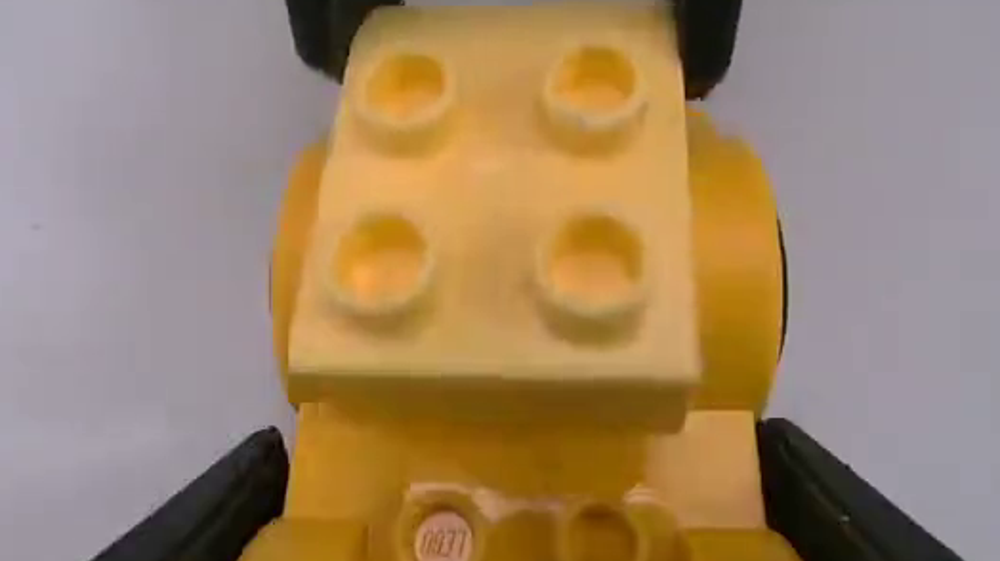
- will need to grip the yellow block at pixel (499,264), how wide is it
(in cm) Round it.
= 3
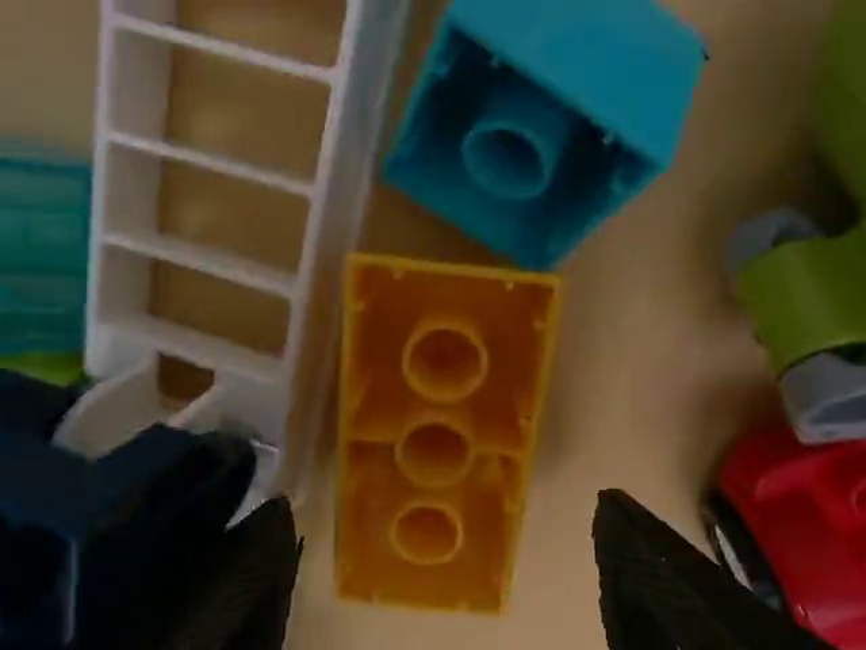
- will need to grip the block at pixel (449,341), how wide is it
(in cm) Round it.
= 3
